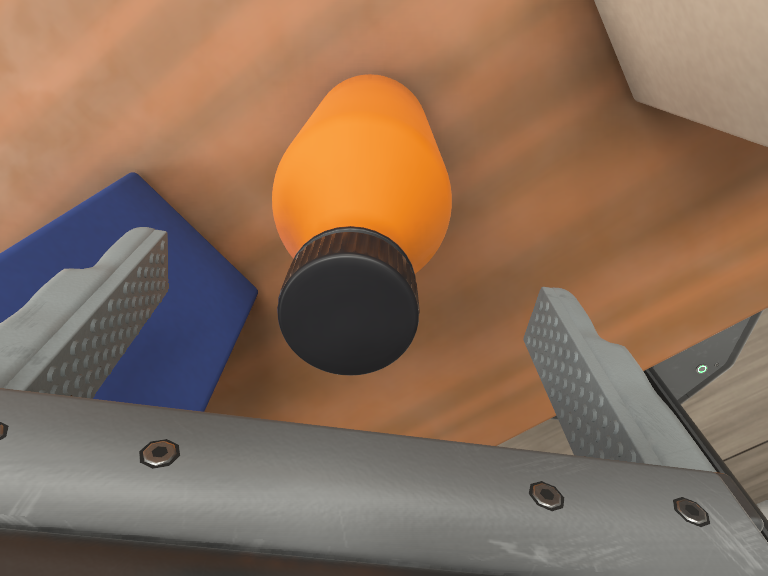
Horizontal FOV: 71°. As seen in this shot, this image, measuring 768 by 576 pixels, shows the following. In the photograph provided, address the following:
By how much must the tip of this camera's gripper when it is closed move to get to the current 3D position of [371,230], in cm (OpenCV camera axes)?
(0.5, -1.4, -2.9)

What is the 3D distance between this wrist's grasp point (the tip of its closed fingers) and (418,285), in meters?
0.209

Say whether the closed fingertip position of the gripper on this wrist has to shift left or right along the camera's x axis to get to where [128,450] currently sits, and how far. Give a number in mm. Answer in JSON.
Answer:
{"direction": "left", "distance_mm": 23}

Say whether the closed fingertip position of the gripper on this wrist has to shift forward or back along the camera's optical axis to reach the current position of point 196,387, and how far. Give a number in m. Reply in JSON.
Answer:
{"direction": "forward", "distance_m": 0.099}

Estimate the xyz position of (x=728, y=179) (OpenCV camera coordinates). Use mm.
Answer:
(215, -68, 335)

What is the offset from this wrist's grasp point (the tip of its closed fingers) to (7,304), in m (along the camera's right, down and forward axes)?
(-0.135, 0.006, 0.042)

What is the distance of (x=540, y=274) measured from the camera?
1.200ft

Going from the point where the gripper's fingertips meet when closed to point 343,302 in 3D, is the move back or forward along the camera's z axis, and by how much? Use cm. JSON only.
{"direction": "back", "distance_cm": 3.8}

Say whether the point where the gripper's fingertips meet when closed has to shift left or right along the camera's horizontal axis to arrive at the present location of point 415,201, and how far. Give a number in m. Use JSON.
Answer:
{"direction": "right", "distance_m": 0.018}

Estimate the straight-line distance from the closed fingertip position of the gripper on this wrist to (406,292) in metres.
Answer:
0.042

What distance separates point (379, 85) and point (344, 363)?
0.173 meters

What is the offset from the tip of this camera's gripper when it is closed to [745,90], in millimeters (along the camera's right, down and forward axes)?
(140, -72, 33)

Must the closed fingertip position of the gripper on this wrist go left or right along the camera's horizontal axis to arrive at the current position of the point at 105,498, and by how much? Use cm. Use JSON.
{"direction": "left", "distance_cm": 2.3}

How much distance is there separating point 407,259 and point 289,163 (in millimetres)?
70

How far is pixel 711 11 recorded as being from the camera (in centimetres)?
19.0

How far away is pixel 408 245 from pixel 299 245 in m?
0.033

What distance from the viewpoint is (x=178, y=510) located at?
0.061 meters

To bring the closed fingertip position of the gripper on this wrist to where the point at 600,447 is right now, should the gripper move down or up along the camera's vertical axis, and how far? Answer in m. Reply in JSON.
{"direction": "down", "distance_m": 0.035}

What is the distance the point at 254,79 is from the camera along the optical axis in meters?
0.310

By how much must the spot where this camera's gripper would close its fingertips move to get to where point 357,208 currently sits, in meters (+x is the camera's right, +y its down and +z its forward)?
(0.001, -0.022, -0.011)
